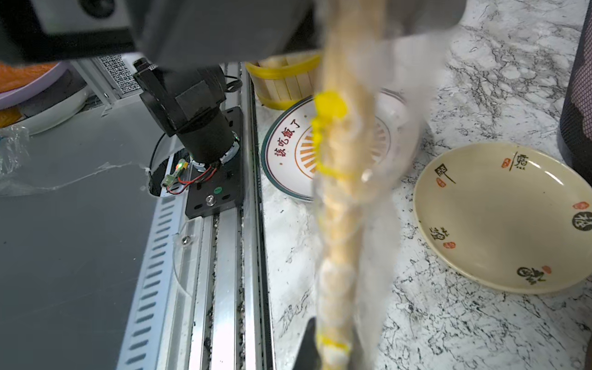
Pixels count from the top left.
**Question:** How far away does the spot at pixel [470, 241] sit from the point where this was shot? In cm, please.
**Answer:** 26.7

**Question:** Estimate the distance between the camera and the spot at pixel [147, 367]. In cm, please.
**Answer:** 30.1

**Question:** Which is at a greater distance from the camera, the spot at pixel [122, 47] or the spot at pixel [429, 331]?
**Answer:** spot at pixel [429, 331]

